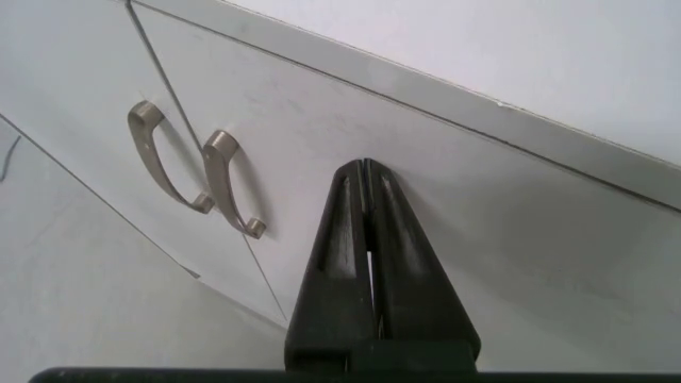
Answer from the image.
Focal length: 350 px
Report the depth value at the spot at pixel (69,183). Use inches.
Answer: 45.3
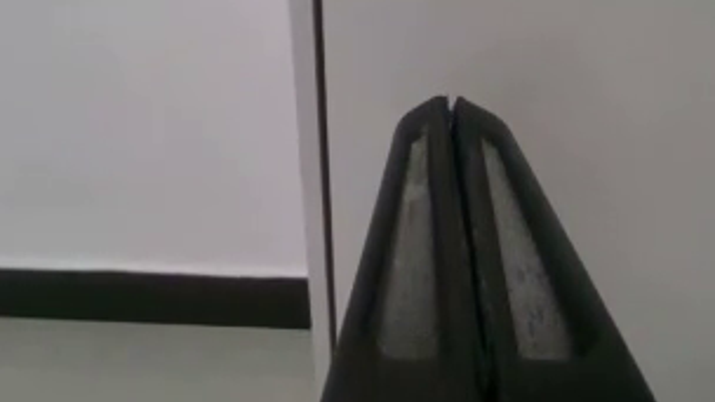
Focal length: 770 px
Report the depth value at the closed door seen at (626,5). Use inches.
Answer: 11.7
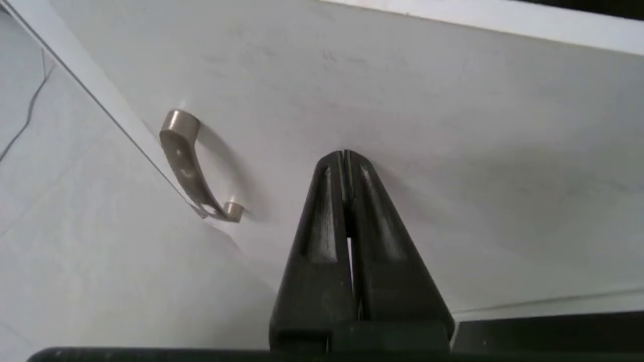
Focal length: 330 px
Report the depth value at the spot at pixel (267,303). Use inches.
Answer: 34.4
